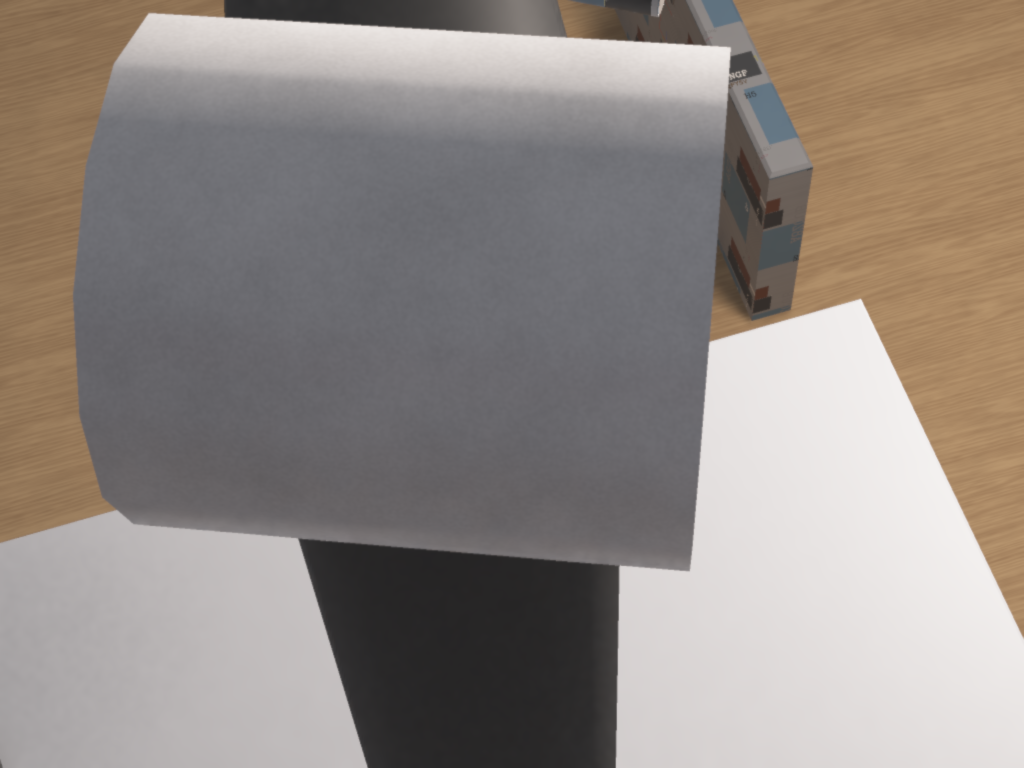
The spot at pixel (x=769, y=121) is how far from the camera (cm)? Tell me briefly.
Depth: 192.0 cm.
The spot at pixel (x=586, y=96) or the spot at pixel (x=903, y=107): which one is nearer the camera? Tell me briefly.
the spot at pixel (x=586, y=96)
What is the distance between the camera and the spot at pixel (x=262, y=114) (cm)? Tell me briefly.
It's roughly 30.2 cm from the lens.
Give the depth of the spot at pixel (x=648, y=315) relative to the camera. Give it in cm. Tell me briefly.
It's 28.9 cm away.
